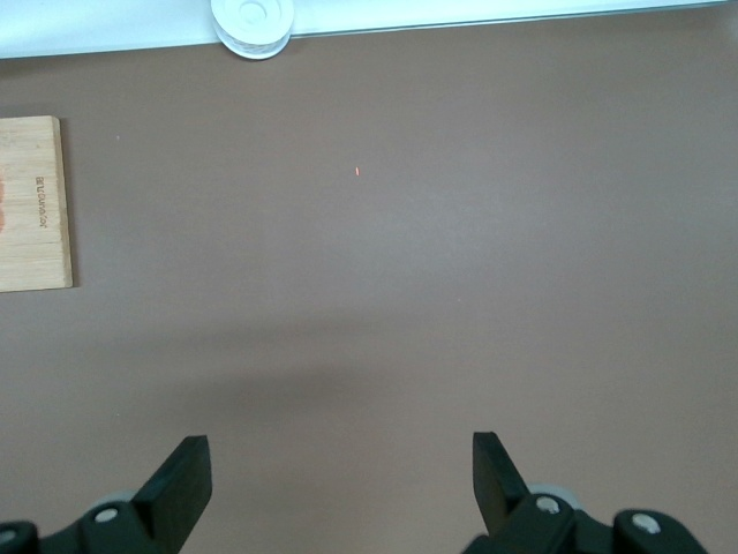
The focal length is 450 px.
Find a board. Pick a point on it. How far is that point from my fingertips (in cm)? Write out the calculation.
Where the fingertips would meet: pixel (342, 441), depth: about 16.4 cm
Board: pixel (35, 230), depth: about 61.4 cm
Ahead = object depth - fingertip depth = 61.4 - 16.4 = 45.0 cm
Right of the fingertips: about -45.7 cm
Down from the fingertips: about -12.7 cm
Straight-line distance = sqrt(ahead^2 + right^2 + down^2) = sqrt(45.0^2 + (-45.7)^2 + (-12.7)^2) = 65.4 cm
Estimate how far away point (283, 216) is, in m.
0.63
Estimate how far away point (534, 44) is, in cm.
62.3
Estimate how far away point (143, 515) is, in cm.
11.2
